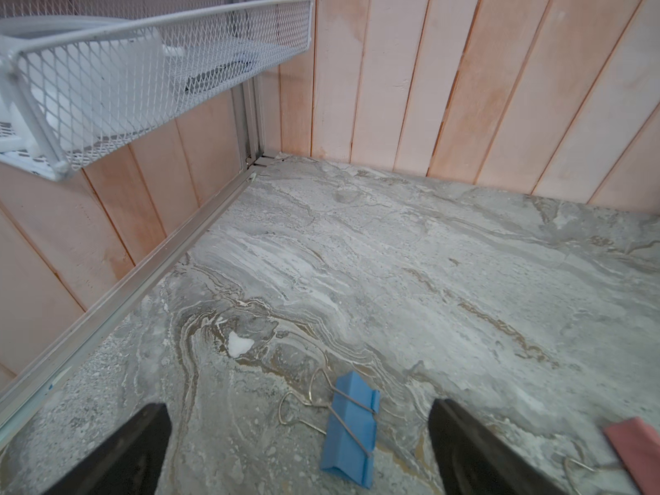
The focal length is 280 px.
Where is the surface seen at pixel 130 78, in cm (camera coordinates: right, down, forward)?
(-10.7, -8.5, 13.9)

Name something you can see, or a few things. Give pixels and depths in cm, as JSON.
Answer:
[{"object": "blue clip", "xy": [352, 428], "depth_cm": 15.9}]

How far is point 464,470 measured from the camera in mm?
80

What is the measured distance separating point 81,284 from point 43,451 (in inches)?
6.07

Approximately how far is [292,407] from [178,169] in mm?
309

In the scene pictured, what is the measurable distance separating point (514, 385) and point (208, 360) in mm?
213

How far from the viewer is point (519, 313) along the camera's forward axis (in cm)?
24.5

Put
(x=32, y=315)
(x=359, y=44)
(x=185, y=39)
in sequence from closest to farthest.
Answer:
(x=185, y=39), (x=32, y=315), (x=359, y=44)

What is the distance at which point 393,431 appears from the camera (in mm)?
173

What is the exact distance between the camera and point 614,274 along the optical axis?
285mm

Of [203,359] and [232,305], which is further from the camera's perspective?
[232,305]

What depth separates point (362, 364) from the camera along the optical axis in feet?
0.663

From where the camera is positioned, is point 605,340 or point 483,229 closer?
point 605,340

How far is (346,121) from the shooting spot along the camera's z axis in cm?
42.2

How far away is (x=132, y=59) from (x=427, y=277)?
0.855ft

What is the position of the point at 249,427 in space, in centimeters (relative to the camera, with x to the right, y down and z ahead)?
(-5.0, 10.5, 16.6)

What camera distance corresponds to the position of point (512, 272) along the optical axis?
27.8 centimetres

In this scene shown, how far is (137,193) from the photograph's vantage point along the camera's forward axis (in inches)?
11.52
